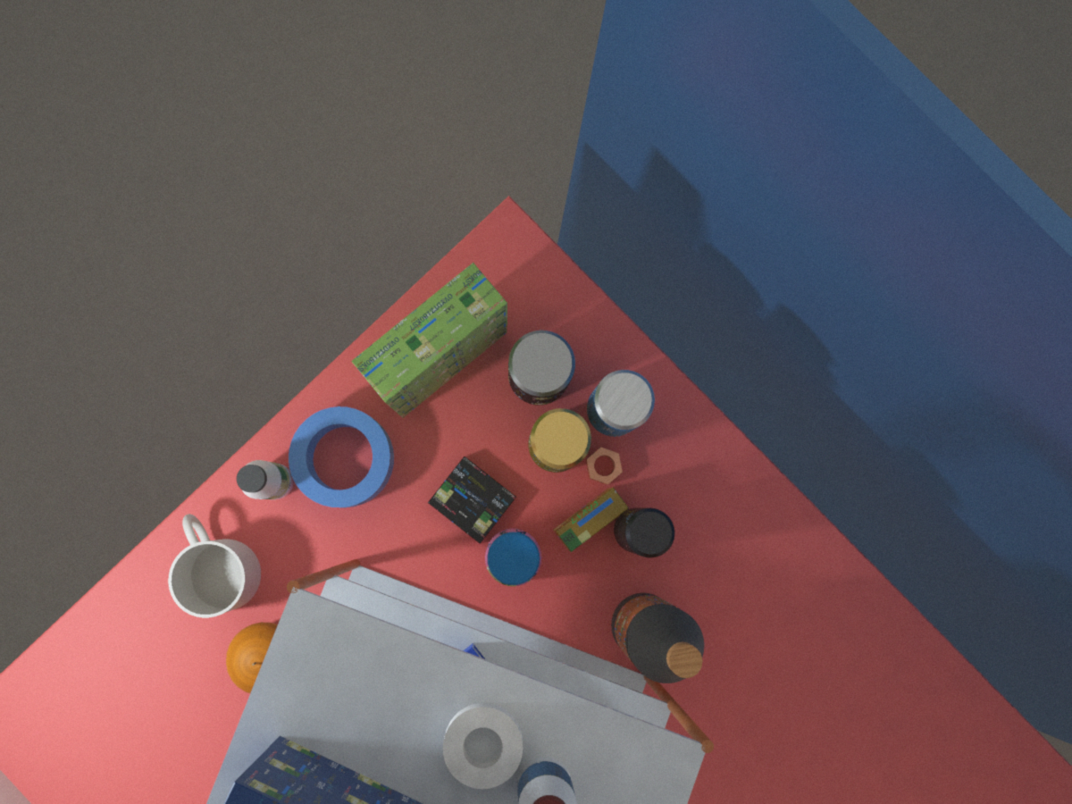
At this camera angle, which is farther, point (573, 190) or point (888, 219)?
point (573, 190)

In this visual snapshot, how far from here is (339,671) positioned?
0.891 meters

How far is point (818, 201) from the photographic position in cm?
100.5

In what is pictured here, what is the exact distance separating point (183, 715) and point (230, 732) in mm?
58

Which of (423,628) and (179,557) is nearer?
(423,628)

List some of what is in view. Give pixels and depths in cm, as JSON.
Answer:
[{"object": "bottle", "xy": [658, 638], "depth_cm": 104.7}]

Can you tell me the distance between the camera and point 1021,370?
0.944m

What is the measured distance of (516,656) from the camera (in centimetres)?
107.8

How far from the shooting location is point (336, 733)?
2.906ft

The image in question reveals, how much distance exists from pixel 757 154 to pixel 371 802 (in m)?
0.671

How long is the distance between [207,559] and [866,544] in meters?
1.140

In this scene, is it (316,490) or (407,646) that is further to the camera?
(316,490)

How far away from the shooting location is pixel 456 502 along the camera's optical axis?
1.263m

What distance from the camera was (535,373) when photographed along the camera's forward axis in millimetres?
1190

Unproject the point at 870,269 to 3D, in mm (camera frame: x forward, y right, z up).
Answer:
(1028, 318, 126)

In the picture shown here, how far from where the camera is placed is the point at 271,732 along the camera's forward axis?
88.4 cm

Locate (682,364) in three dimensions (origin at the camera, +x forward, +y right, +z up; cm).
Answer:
(193.0, 26.2, 6.8)

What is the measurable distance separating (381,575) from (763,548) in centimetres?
45.3
